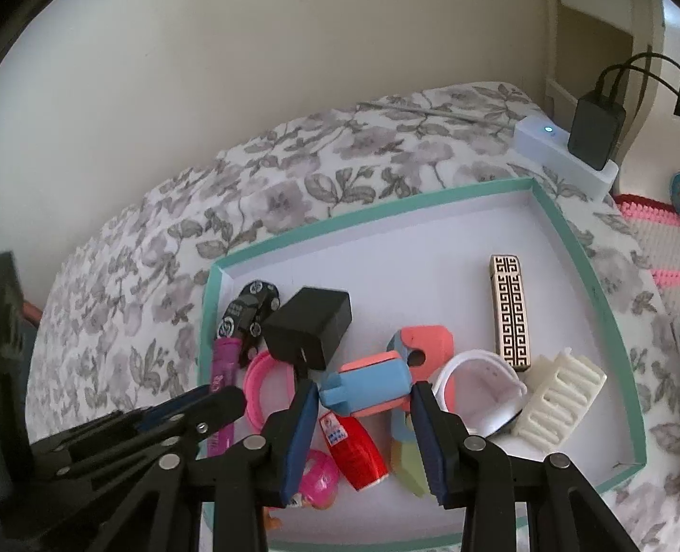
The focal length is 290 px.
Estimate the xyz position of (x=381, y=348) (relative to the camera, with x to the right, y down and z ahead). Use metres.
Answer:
(0.028, 0.048, 0.192)

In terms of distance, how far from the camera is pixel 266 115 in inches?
17.27

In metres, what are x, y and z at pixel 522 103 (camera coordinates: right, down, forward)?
(0.243, -0.252, 0.297)

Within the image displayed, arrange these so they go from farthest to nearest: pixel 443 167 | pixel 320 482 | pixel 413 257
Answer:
pixel 443 167
pixel 413 257
pixel 320 482

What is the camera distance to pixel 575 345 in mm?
147

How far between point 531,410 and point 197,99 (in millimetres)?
586

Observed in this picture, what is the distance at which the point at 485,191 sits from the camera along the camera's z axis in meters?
0.208

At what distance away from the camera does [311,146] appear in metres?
0.352

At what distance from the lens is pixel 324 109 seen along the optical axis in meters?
0.434

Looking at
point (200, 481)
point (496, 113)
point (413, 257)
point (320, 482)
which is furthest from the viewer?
point (496, 113)

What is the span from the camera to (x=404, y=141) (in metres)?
0.301

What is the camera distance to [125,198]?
1.749 ft

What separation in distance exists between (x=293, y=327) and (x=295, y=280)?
0.084 m

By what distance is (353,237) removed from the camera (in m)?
0.244

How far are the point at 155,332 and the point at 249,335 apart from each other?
16.0 centimetres

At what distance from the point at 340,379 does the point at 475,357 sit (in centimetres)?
7.9

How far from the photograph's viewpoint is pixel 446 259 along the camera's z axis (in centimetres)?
21.1

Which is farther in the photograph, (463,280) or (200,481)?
(463,280)

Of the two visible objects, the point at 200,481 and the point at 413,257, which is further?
the point at 413,257

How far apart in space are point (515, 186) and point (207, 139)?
500 millimetres

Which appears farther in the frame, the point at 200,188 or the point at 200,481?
the point at 200,188

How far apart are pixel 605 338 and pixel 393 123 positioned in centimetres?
32.4

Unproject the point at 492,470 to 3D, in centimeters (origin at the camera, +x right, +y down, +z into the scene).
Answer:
(3.9, 5.0, 5.6)
